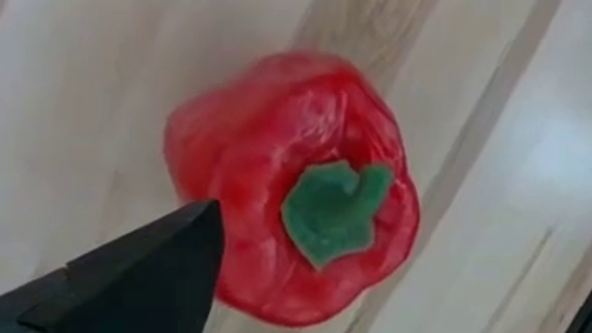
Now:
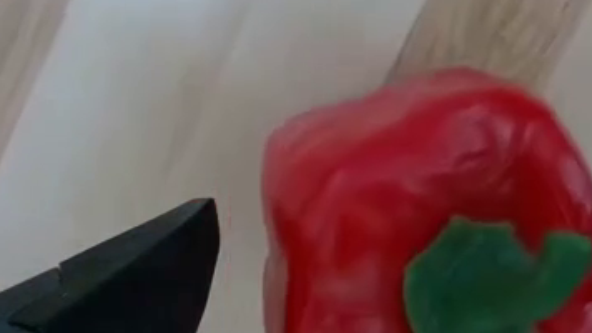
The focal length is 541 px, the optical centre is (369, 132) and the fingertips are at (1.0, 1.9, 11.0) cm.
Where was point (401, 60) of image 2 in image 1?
[292, 46]
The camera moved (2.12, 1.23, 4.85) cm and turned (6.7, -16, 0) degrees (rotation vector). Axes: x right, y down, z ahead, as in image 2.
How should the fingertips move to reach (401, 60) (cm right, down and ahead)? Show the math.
In image 1: (292, 46)
Lens distortion: small
With the camera's turn undone = (292, 46) rotated by (-6.7, 16, 0) degrees = (444, 110)
Parallax in y = 110 - 60 = 50 px
Pixels from centre = 110 - 132 = -22 px
Depth = (focal length * move down - pixels from centre * move ahead) / parallax = (541 * 1.23 - (-22) * 4.85) / 50 = (665.43 - (-106.7)) / 50 = 772.13 / 50 = 15.4 cm
Right of the camera = (x - centre x) * depth / focal length = (401 - 369) * 15.4 / 541 = 0.9 cm
Down from the camera = (y - centre y) * depth / focal length = (60 - 132) * 15.4 / 541 = -2.0 cm
From the fingertips = (right, down, depth) - fingertips = (0.9, -2.0, 15.4) - (1.0, 1.9, 11.0) = (-0.1, -3.9, 4.4) cm
Between the fingers? no
